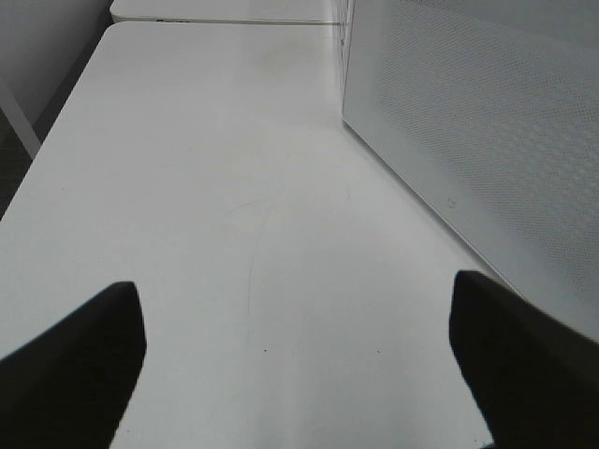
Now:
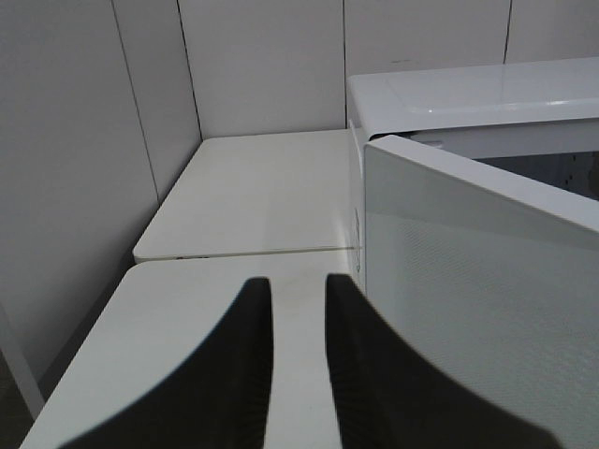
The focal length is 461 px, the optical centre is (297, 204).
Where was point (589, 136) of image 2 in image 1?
out of view
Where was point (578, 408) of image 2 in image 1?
[516, 147]
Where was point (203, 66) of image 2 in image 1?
out of view
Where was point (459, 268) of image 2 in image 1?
[441, 24]
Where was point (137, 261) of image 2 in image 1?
[115, 20]
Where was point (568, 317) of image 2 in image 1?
[528, 65]
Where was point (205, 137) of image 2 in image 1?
out of view
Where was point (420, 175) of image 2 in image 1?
out of view
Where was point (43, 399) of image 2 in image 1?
[39, 141]
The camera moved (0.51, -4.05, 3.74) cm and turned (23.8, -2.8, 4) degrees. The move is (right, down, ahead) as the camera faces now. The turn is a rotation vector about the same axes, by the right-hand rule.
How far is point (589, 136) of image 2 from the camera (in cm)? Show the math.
Match in image 1: out of view, so can't triangulate
Estimated depth ≈ 40.6 cm
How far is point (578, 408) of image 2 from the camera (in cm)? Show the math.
Match in image 1: (516, 147)
Lens distortion: small
Without the rotation = (516, 147) rotated by (-23.8, 2.8, -4) degrees = (554, 326)
Disparity in y = 326 − 408 = -82 px
Pixels from centre = 326 − 204 = 122 px
Depth = (focal length × move down − pixels from centre × move ahead) / disparity = (461 × (-4.05) − 122 × 3.74) / (-82) = (-1867.05 − 456.28) / (-82) = -2323.33 / (-82) = 28.3 cm
